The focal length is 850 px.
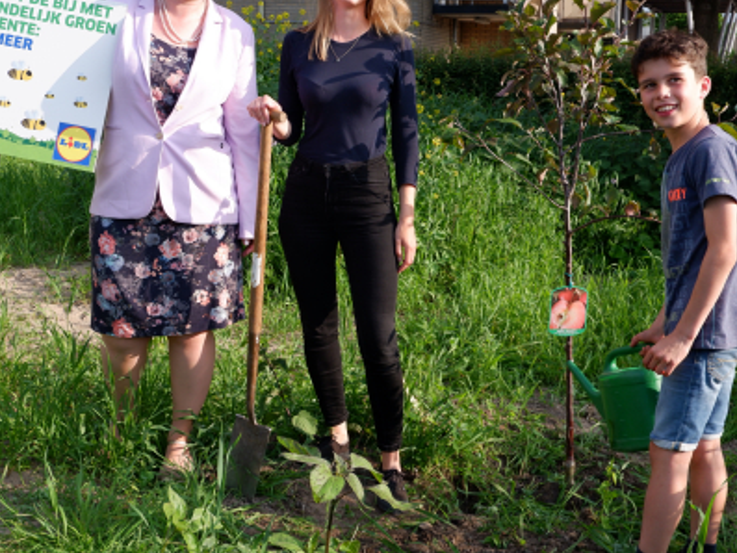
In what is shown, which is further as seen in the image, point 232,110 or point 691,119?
point 232,110

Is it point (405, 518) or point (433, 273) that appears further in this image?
point (433, 273)

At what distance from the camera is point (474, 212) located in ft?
17.5

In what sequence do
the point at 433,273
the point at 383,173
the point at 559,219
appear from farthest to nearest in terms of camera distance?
the point at 559,219
the point at 433,273
the point at 383,173

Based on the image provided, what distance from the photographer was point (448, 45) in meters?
18.1

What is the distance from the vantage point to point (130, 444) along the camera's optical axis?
9.37 feet

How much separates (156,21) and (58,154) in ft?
1.81

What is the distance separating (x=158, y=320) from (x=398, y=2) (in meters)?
1.29

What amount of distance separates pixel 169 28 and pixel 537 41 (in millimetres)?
1204

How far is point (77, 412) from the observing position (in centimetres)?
299

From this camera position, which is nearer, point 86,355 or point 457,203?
point 86,355

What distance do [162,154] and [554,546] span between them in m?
1.75

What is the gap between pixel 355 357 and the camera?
3747 millimetres

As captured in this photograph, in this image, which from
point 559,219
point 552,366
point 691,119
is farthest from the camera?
point 559,219

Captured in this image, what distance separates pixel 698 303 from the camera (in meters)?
2.11

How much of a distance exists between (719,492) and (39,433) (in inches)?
84.6

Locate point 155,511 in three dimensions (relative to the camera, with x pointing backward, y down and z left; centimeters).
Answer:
(-246, 68, 62)

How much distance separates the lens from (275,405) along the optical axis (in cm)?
326

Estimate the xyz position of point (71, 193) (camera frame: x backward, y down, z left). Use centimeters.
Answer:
(-578, -57, 204)

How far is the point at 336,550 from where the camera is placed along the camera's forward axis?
242 centimetres

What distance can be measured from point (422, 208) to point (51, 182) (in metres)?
2.90

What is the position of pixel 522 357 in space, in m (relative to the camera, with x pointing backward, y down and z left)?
(-3.95, 0.37, -0.71)

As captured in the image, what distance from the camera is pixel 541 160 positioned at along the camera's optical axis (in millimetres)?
6229
